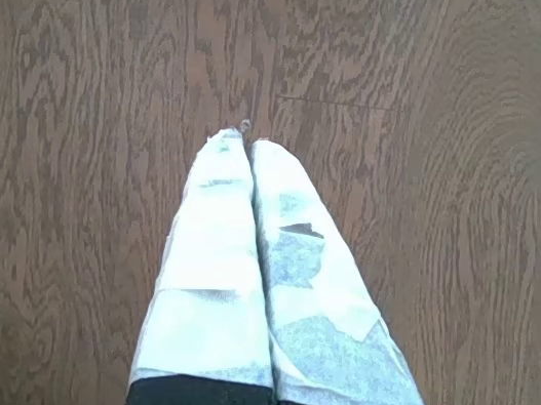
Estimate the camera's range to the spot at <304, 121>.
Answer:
That's 68.2 centimeters.
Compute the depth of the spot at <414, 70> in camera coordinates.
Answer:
Roughly 70.1 centimeters from the viewpoint.
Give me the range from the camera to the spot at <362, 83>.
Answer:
Close to 69.3 centimeters.
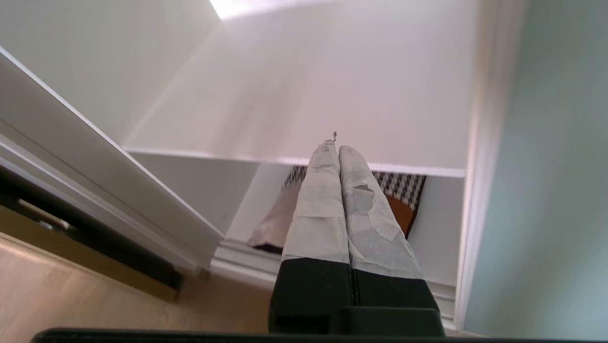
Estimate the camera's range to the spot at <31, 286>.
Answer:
That's 132.3 centimeters.
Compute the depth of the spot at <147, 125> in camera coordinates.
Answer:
Roughly 67.9 centimeters from the viewpoint.
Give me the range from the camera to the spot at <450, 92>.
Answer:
Close to 42.5 centimeters.
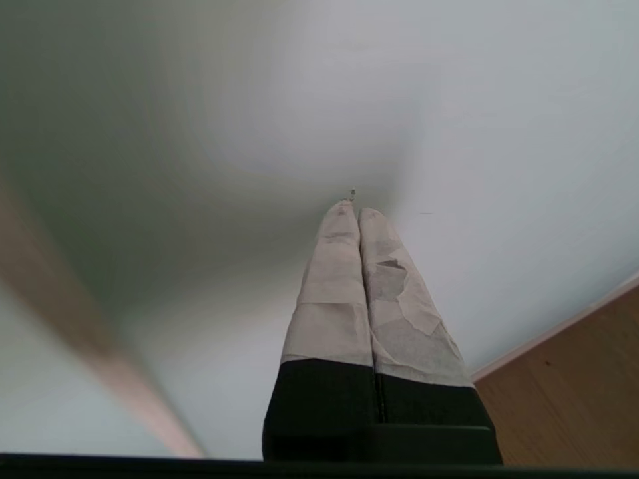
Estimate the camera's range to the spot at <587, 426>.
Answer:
That's 92.7 centimeters.
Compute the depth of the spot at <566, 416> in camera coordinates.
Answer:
Roughly 93.3 centimeters from the viewpoint.
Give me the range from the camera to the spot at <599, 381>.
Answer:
Close to 98.7 centimeters.
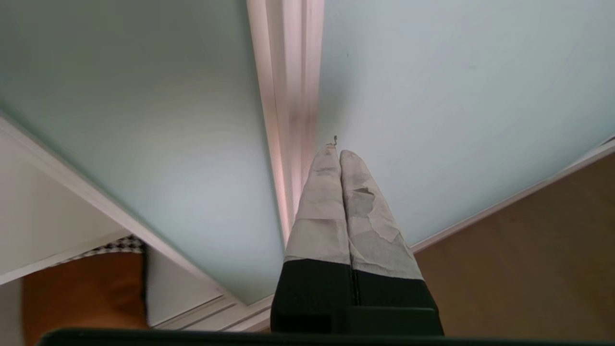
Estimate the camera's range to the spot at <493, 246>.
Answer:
That's 95.4 centimeters.
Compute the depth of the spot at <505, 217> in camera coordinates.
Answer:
Roughly 100.6 centimeters from the viewpoint.
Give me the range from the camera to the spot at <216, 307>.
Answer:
Close to 75.2 centimeters.
